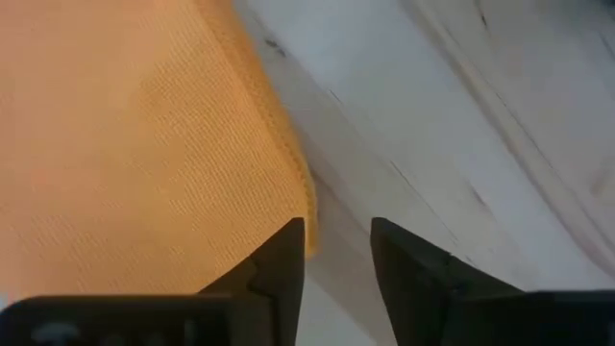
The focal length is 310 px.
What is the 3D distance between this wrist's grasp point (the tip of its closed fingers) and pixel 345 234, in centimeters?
4.0

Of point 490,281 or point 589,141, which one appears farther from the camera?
point 589,141

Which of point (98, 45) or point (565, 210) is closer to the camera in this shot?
point (98, 45)

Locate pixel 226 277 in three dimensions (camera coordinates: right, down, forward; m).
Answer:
(-0.017, 0.021, 0.064)

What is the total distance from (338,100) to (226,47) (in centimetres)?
5.3

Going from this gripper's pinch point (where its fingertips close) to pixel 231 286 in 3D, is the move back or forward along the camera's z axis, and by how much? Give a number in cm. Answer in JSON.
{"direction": "back", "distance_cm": 4.9}

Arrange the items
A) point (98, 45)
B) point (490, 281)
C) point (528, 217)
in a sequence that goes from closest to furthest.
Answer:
point (490, 281) < point (98, 45) < point (528, 217)

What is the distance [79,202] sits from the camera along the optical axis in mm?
139

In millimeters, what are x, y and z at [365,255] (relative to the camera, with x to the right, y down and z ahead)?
(27, 39, 150)

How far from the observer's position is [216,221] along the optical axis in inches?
5.57

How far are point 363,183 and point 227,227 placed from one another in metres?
0.066

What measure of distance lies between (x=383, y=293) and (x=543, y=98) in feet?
0.398

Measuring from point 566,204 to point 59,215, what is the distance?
0.239m

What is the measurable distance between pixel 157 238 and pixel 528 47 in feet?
0.621

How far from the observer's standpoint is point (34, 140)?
0.439 ft

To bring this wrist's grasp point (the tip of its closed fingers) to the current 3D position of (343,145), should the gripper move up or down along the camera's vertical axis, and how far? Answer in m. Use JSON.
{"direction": "up", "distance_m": 0.032}

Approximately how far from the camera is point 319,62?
136 mm

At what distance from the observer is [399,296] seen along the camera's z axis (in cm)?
8.3

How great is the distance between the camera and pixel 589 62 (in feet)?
0.464

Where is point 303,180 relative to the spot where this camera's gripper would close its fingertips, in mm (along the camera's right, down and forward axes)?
(-13, -16, 32)

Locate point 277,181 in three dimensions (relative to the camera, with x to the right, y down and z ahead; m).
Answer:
(-0.014, 0.003, 0.139)

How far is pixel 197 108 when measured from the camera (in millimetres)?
133

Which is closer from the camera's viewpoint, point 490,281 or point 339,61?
point 490,281

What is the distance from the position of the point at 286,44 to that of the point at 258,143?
44 millimetres

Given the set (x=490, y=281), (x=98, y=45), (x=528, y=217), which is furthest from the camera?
(x=528, y=217)

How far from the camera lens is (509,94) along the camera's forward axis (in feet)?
0.465

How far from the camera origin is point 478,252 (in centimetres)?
15.3
